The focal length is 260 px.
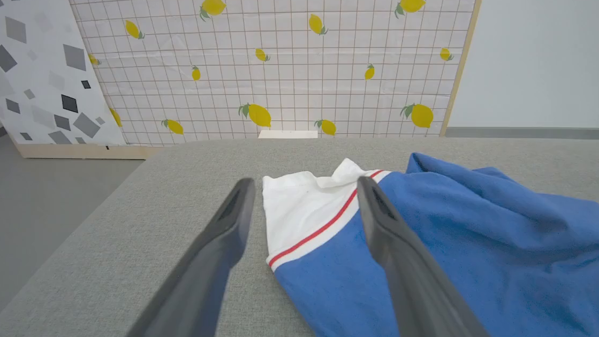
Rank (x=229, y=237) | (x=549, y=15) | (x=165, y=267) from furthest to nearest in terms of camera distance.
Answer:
(x=549, y=15) > (x=165, y=267) > (x=229, y=237)

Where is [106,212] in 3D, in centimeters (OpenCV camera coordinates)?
(-24.8, 5.7, 33.0)

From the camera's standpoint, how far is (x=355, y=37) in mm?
743

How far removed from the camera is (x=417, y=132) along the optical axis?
0.890m

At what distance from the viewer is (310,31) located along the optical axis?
29.07 inches

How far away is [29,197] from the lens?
838 mm

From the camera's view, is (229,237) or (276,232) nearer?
(229,237)

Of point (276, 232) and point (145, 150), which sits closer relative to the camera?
point (276, 232)

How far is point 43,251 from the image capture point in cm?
66.1

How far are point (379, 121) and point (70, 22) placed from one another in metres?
0.986

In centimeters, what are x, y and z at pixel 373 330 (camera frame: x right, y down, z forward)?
(5.3, 11.6, 18.7)

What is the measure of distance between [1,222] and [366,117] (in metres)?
1.184

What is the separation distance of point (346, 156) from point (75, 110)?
3.332ft

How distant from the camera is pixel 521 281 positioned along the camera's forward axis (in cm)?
19.9

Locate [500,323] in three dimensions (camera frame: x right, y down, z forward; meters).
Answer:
(0.142, 0.110, 0.183)

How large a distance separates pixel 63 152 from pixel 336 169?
1.184 meters

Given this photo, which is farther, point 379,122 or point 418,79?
point 379,122

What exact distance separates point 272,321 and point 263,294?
24mm

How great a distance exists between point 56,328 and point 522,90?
4.139ft

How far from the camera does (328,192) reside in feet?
1.015

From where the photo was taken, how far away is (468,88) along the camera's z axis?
2.944 ft

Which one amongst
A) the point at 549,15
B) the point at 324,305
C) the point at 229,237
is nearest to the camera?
the point at 229,237

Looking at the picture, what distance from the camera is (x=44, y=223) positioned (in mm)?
744
